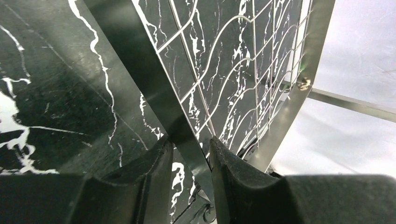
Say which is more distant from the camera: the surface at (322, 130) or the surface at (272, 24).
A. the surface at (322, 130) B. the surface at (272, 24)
A. the surface at (322, 130)
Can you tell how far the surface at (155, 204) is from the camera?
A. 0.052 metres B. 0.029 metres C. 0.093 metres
C. 0.093 metres
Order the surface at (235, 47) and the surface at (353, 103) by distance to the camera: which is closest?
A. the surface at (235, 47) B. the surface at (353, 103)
A. the surface at (235, 47)
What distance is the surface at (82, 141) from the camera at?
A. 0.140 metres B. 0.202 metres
A. 0.140 metres
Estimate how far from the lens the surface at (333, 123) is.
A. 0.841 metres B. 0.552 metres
B. 0.552 metres
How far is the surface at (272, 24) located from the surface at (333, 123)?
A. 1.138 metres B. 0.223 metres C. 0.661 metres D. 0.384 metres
D. 0.384 metres
